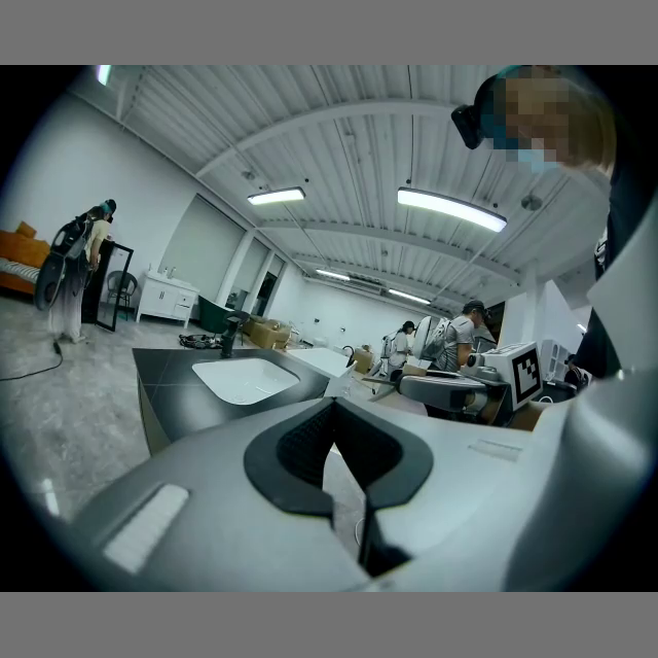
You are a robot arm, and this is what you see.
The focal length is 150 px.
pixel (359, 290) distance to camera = 4.79 metres.
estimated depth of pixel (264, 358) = 0.85 metres.
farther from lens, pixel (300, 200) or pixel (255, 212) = Pixel (255, 212).
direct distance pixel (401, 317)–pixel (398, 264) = 1.92 metres.
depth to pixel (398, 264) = 3.26 metres.
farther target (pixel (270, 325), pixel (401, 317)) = Pixel (401, 317).
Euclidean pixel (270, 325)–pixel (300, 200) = 2.77 metres.
